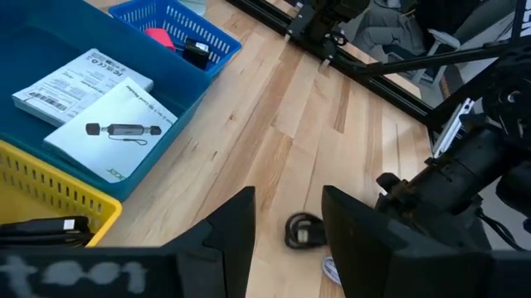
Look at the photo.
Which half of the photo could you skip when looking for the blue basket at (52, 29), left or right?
Right.
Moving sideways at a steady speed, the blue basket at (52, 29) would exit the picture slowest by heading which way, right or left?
Right.
